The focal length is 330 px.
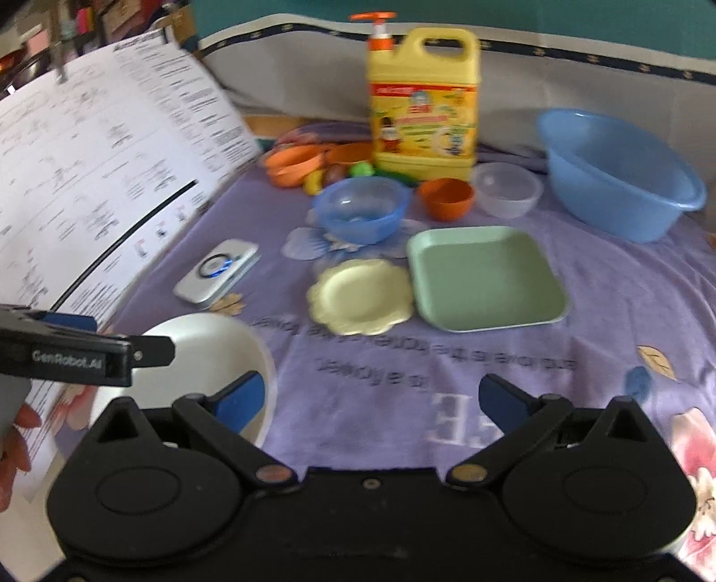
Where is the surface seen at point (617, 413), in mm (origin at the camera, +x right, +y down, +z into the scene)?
(66, 31, 67)

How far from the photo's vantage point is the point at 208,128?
1.813 ft

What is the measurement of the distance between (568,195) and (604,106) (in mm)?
232

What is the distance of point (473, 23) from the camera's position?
0.388 m

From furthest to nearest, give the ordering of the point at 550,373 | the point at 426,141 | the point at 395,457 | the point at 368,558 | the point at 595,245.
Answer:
the point at 426,141 > the point at 595,245 > the point at 550,373 > the point at 395,457 > the point at 368,558

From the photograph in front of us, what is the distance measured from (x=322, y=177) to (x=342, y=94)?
0.182 metres

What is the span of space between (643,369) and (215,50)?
0.902m

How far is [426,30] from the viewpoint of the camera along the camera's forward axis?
1.052ft

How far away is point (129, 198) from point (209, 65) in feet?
1.307

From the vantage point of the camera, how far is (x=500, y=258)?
0.330 meters

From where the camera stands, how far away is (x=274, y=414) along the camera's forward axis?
0.235 metres

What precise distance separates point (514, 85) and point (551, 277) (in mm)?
370

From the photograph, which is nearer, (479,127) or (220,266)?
(220,266)

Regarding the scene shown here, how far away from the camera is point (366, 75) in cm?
48.0

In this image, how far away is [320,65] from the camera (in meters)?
0.491

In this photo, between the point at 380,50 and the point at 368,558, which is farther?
the point at 380,50

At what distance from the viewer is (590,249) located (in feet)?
1.089

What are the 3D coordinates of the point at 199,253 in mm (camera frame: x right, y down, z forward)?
(-224, -57, 395)

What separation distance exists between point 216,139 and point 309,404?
0.576 metres

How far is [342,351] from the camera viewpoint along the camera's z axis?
270 mm

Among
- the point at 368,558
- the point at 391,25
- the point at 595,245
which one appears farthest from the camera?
the point at 391,25

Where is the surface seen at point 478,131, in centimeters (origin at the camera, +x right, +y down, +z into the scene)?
(17.8, -27.3, 48.2)

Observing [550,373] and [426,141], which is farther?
[426,141]
